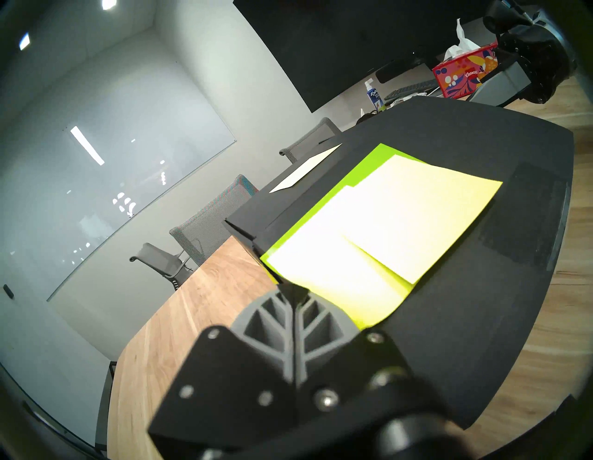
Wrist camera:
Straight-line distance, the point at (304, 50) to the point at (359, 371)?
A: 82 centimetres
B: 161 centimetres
B
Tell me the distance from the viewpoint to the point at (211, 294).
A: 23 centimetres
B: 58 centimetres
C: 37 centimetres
B
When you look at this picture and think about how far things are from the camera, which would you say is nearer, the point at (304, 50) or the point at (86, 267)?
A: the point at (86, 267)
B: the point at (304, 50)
B
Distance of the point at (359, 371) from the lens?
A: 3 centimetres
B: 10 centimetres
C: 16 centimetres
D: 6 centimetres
D
